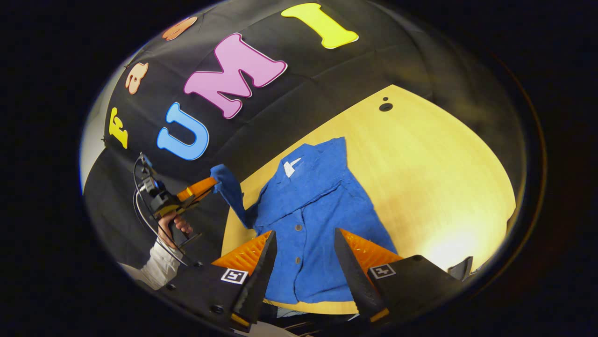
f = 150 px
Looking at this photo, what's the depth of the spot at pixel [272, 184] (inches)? 26.2
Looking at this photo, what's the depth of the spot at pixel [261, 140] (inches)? 27.7
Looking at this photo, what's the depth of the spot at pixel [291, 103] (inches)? 21.9
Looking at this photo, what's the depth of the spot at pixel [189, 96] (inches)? 16.9
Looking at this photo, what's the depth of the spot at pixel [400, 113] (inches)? 15.0
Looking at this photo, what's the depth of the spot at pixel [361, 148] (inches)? 16.6
